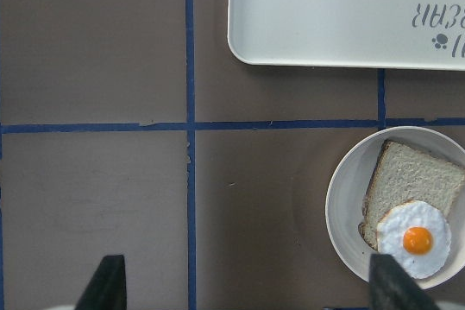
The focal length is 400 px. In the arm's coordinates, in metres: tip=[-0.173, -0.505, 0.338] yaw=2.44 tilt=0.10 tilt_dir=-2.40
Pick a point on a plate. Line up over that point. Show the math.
Plate: pixel (344, 207)
Where the gripper would land: (219, 166)
Gap right in the image ≈ 0.155 m
Gap up in the image ≈ -0.051 m
Image right, in the arm's axes = (cos(yaw), sin(yaw)) = (cos(2.44), sin(2.44)) = (-0.764, 0.645)
Image up, in the arm's axes = (-sin(yaw), cos(yaw)) = (-0.645, -0.764)
Move = gap right × image right + gap up × image up = 0.155 × (-0.764, 0.645) + (-0.051) × (-0.645, -0.764) = (-0.086, 0.139) m
Goal = tip + move = (-0.173, -0.505) + (-0.086, 0.139) = (-0.259, -0.366) m
Distance to move = √((-0.086)² + 0.139²) = 0.163 m
Lined up to begin with (within 0.02 m)? 0.163 ≥ 0.02, so no
